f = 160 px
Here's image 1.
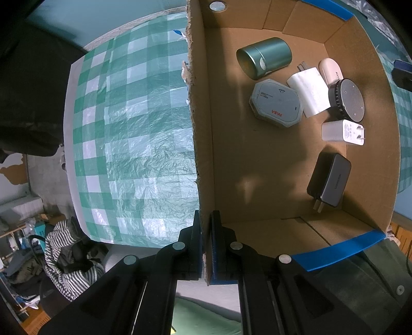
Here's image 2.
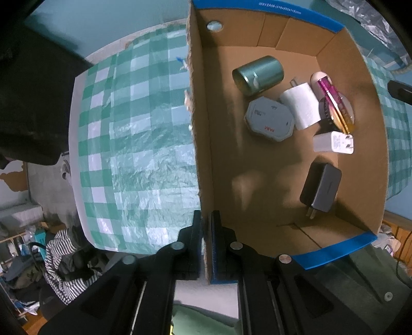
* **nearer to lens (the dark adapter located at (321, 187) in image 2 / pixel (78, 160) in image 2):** The dark adapter located at (321, 187) in image 2
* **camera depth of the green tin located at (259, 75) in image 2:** 15.8 centimeters
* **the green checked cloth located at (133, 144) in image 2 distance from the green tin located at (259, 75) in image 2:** 20.0 centimeters
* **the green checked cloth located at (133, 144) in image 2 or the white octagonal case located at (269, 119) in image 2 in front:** The white octagonal case
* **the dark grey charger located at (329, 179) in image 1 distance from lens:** 14.7 centimeters
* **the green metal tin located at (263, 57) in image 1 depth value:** 13.2 centimeters
